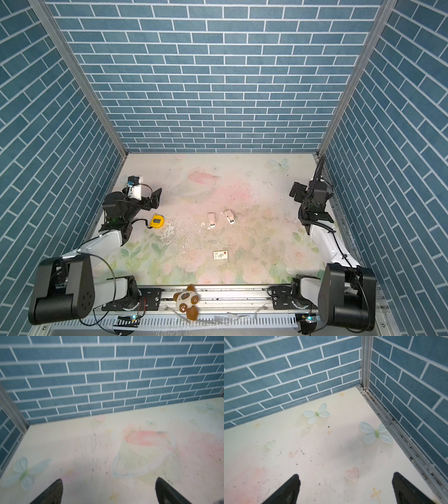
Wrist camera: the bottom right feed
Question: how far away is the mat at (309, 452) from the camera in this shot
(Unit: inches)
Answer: Its depth is about 11.9 in.

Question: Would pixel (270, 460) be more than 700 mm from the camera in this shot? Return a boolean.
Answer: False

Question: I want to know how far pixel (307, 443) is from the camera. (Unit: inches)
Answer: 12.8 in, roughly.

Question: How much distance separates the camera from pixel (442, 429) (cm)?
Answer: It's 19.7 cm away.

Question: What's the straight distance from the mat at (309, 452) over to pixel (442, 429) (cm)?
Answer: Looks like 35.4 cm.

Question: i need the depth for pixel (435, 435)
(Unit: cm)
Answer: The depth is 21.6 cm.

